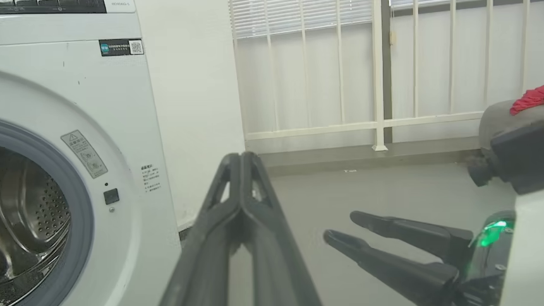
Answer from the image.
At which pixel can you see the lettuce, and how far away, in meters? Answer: No lettuce visible.
I need to know which is nearer the camera, the spot at (192,89) or the spot at (107,192). Answer: spot at (107,192)
Give a pixel on the white railing, and its distance along the optical axis in meters. Answer: (412,51), 1.64 meters
